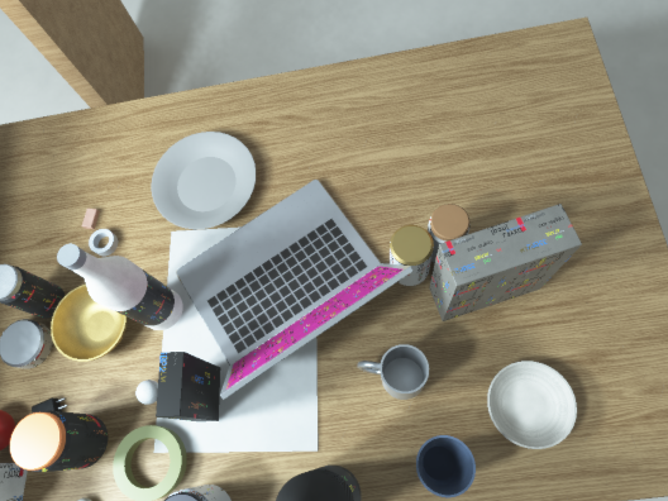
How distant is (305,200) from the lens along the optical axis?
0.996 m

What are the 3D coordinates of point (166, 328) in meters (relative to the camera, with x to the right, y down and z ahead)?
(-0.293, 0.136, 0.949)

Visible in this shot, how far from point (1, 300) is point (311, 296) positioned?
0.503 metres

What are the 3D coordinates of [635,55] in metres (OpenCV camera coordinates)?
(0.978, -0.633, 1.821)

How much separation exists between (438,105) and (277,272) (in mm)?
440

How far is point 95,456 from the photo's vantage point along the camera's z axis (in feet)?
2.852

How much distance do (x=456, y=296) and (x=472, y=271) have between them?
0.066m

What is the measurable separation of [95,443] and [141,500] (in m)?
0.116

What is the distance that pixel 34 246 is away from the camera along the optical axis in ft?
3.413

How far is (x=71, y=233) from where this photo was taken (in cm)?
104.1

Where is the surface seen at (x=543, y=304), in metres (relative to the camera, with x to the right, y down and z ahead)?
(0.341, 0.088, 0.905)

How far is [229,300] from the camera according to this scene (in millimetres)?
946

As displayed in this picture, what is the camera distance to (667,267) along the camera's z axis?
35.63 inches

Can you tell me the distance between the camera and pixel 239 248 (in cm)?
97.8

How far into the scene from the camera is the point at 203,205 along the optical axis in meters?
1.026

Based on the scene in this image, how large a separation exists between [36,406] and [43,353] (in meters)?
0.090

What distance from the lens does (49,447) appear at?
77.2 cm

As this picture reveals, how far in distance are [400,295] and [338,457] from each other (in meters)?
0.281
